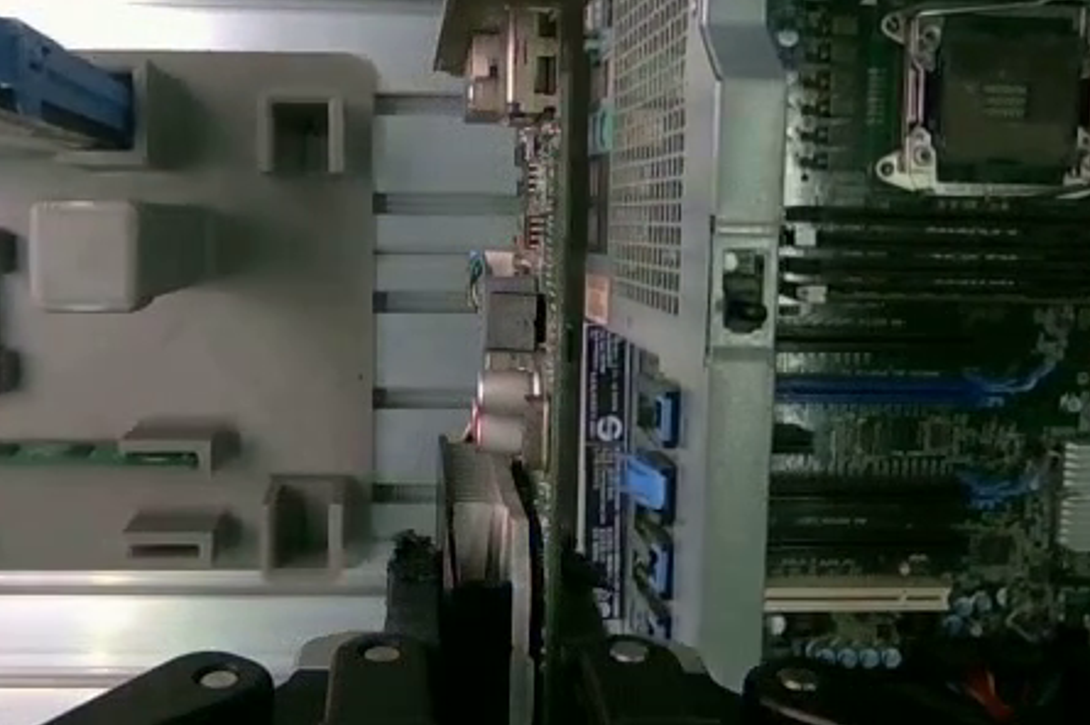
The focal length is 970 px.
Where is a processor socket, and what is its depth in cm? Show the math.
Position in the image: (1003, 116)
Opposite edges: (999, 6), (999, 194)
Size in pixels = 194 - 6 = 188 px
Actual size ≈ 7.4 cm
Distance from the camera = focal length × actual size / size in pixels = 970 × 7.4 / 188 = 38.2 cm
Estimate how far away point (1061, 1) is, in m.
0.374
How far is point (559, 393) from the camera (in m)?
0.139
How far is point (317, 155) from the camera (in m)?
0.368
